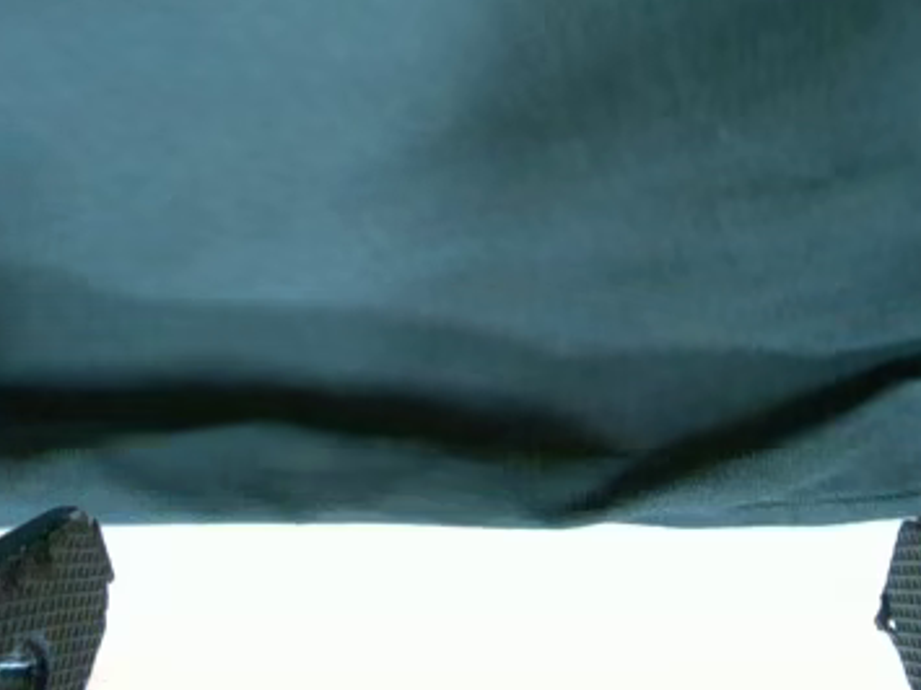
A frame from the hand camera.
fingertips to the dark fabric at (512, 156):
3 mm to the right; 9 mm up; 115 mm forward
